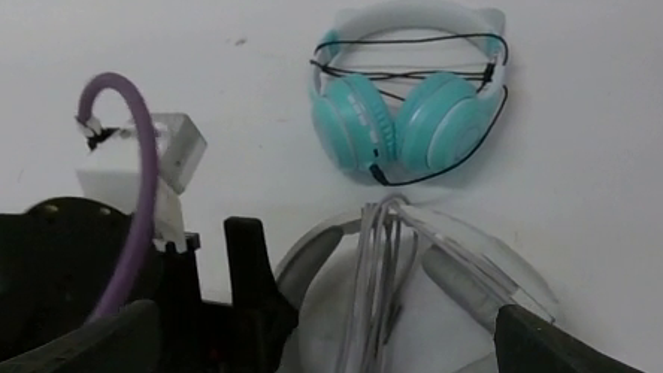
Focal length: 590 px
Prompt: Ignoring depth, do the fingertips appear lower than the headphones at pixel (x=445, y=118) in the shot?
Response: Yes

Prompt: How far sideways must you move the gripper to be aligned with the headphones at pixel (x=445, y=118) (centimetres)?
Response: Right 8.0 centimetres

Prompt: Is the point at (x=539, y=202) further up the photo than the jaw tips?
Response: Yes

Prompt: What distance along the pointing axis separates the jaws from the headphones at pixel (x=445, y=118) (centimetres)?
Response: Approximately 28.8 centimetres

